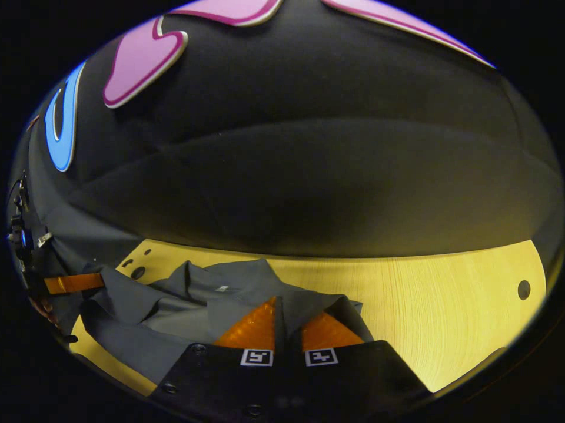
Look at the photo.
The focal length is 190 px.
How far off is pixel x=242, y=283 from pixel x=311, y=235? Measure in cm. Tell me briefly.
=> A string stretched from pixel x=311, y=235 to pixel x=242, y=283 would measure 15.3 centimetres.
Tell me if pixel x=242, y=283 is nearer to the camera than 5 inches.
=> no
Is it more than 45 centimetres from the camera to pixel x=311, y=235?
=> no
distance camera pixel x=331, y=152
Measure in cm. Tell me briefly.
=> From the lens, pixel x=331, y=152 is about 13.6 centimetres away.
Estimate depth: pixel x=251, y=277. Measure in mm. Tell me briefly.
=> The camera sees pixel x=251, y=277 at a depth of 298 millimetres.
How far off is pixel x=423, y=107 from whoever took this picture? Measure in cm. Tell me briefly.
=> The range from the camera to pixel x=423, y=107 is 8.3 centimetres.
